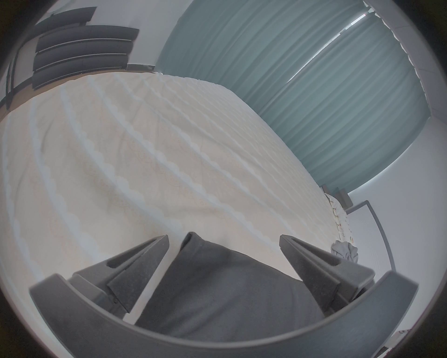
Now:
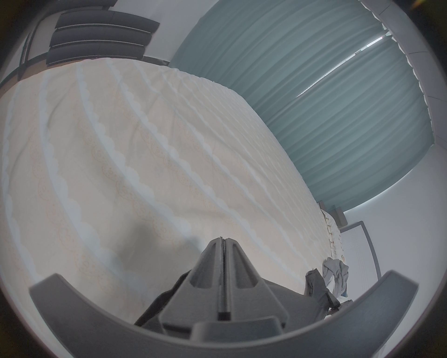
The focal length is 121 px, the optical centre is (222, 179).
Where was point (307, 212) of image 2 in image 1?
[309, 197]
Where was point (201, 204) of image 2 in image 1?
[191, 202]
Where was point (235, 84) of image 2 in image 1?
[223, 78]
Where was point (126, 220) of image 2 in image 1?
[121, 225]
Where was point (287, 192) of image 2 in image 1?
[285, 180]
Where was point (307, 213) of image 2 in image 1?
[309, 198]
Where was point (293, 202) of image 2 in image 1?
[293, 189]
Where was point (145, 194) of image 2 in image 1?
[136, 200]
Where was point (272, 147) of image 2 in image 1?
[267, 137]
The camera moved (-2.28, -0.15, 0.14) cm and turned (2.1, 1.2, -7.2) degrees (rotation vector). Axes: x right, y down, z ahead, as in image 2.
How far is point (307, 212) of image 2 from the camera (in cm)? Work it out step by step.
Match in image 1: (309, 197)
Lens distortion: too large to triangulate
Depth ≈ 60.0 cm
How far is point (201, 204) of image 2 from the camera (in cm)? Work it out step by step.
Match in image 1: (191, 202)
Lens distortion: small
Corrected for the turn = (191, 202) rotated by (-2.1, -1.2, 7.2) degrees = (185, 202)
Disparity in x = 185 - 201 = -16 px
Pixels from centre = 185 - 222 = -37 px
Depth = (focal length * move right - pixels from centre * move ahead) / disparity = (121 * (-2.28) - (-37) * 0.14) / (-16) = (-275.88 - (-5.18)) / (-16) = -270.7 / (-16) = 16.9 cm
